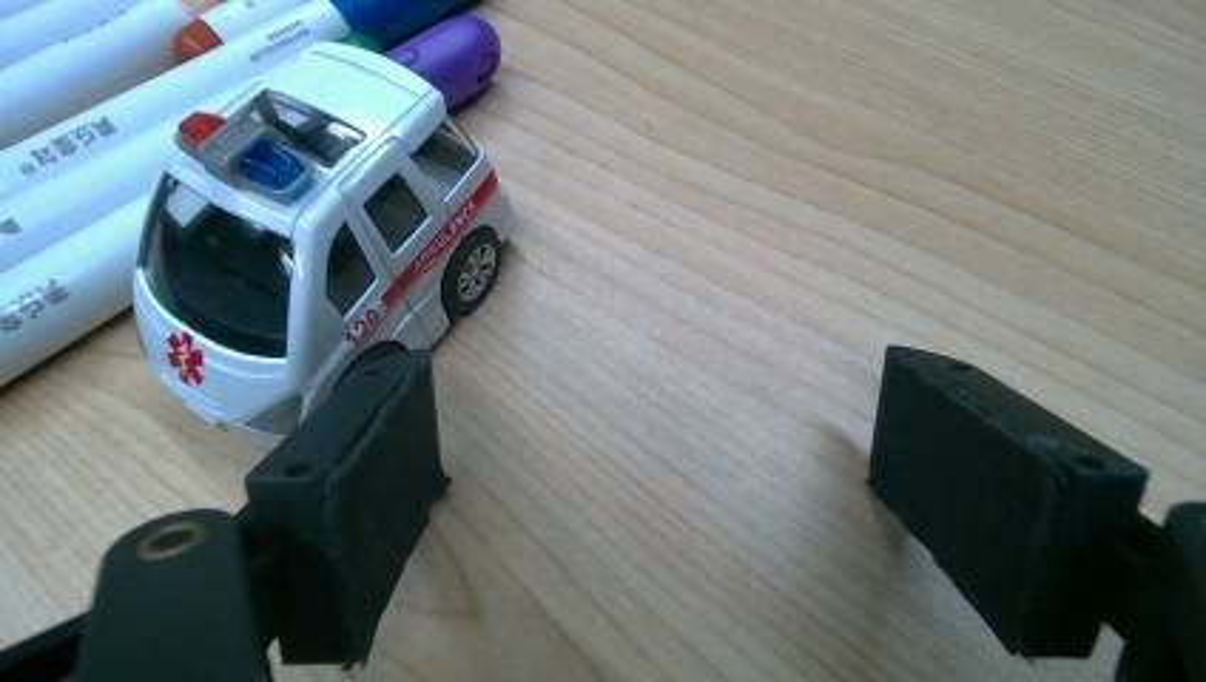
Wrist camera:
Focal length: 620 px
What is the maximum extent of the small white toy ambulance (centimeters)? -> Maybe 6.0 cm.
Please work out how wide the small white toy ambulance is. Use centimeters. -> 4.2 cm
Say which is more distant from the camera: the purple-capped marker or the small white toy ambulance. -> It would be the purple-capped marker.
